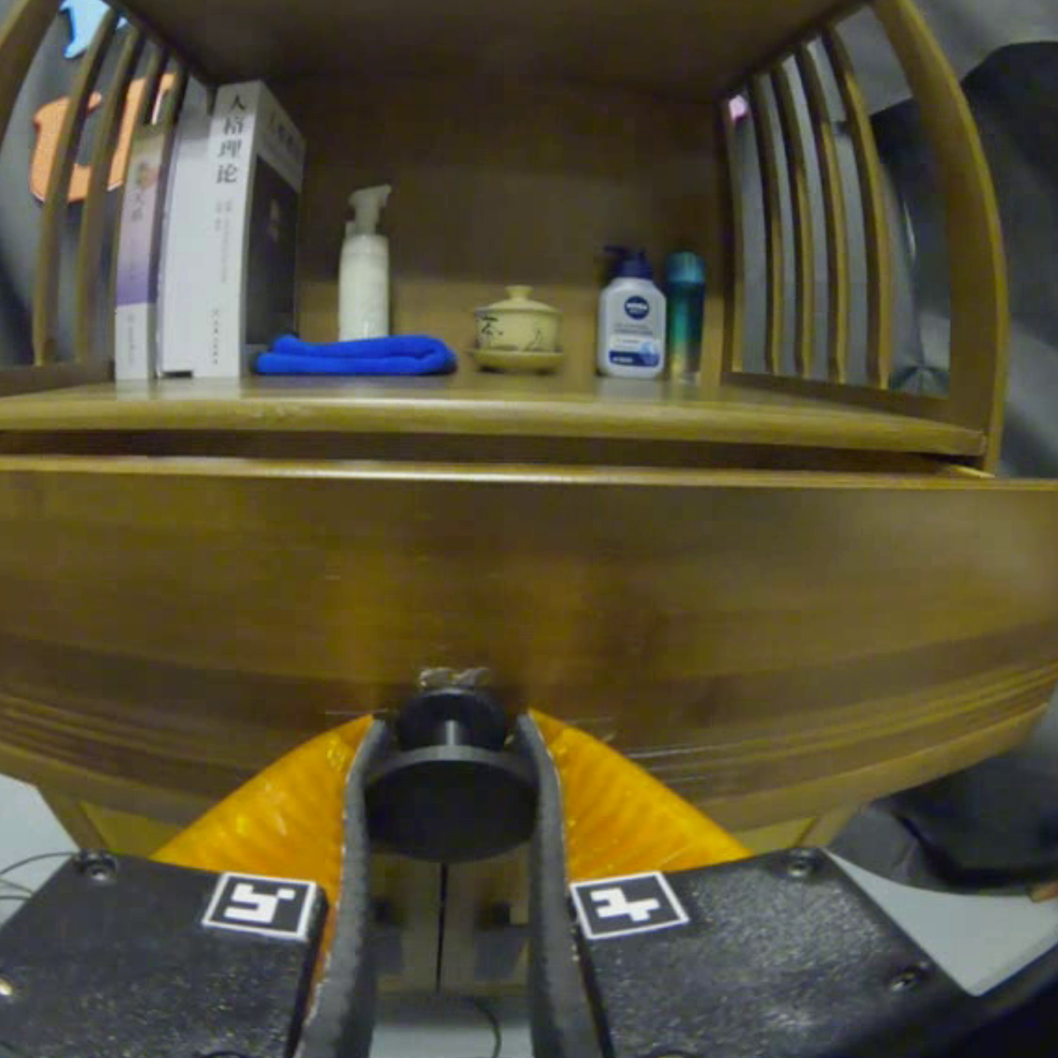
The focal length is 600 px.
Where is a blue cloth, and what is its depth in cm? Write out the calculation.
Pixel: (382, 352)
Opposite edges: (263, 355), (452, 355)
Size in the image = 452 - 263 = 189 px
Real size ~ 13.6 cm
Distance from the camera = focal length * real size / size in the image = 600 * 13.6 / 189 = 43.2 cm
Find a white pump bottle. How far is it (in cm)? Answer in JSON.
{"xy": [365, 246], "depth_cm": 47.8}
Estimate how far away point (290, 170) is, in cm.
44.5
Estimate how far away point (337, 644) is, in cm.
13.4
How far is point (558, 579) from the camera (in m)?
0.131
